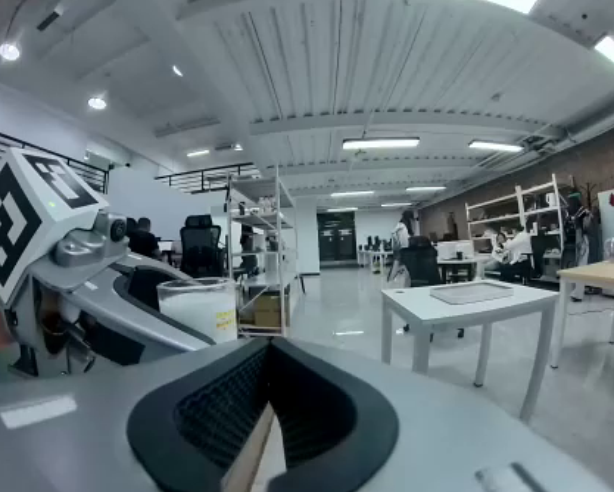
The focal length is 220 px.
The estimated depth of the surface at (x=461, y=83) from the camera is 192.8 cm.
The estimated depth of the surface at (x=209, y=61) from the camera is 139.1 cm.
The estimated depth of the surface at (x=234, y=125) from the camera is 230.3 cm.
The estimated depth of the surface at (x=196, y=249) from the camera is 223.5 cm.
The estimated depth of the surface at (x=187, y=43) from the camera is 108.8 cm.
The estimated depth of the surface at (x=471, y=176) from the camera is 495.6 cm.
